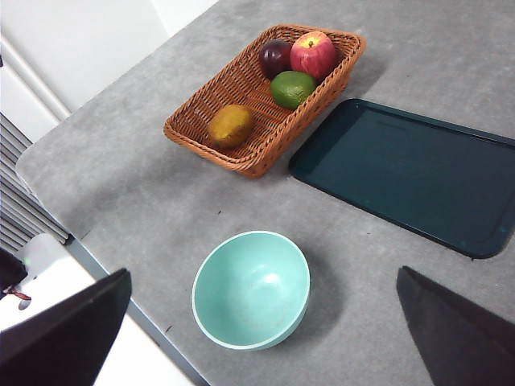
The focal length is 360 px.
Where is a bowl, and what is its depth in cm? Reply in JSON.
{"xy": [251, 289], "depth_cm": 39.9}
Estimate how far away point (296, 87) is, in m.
0.522
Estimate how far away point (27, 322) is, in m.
0.087
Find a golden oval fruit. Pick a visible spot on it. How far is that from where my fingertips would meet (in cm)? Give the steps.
Where the fingertips would meet: at (266, 279), depth ~ 12.3 cm
Golden oval fruit: at (230, 125), depth ~ 51.5 cm
Forward = object depth - fingertip depth = 51.5 - 12.3 = 39.2 cm
Right of the fingertips ~ -4.9 cm
Down from the fingertips ~ -12.5 cm
Straight-line distance = sqrt(forward**2 + right**2 + down**2) = sqrt(39.2**2 + (-4.9)**2 + (-12.5)**2) = 41.4 cm
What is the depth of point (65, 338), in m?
0.089
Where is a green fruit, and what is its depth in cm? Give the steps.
Position in the image: (291, 87)
Edges: (275, 103), (305, 73)
Span in pixels = sqrt((305 - 275)**2 + (103 - 73)**2) = 42 px
Real span ~ 6.2 cm
Distance from the camera = focal length * real span / span in pixels = 360 * 6.2 / 42 = 53.1 cm
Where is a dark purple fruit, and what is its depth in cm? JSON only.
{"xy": [275, 56], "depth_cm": 56.3}
